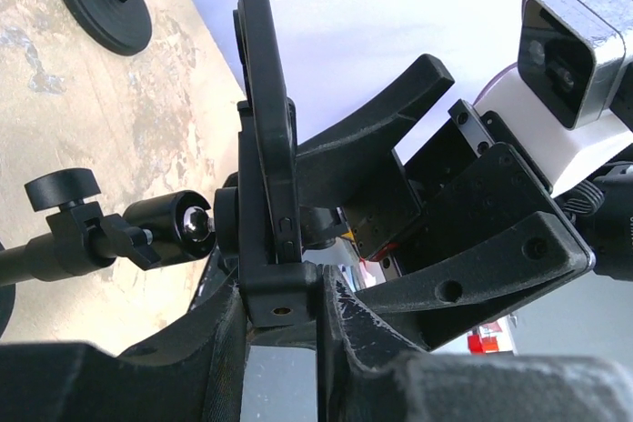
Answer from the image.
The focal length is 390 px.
Query: How far in front of the tool tip does the thin pole stand at (x=108, y=8) sit along the gripper's pointing direction, ignoring sideways offset? [cm] Format: JSON
Result: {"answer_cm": 34.0}
Query: lateral offset of the thin pole stand at (x=108, y=8) from the gripper fingers? [cm] Format: JSON Use signs: + is right.
Result: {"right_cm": -20.1}
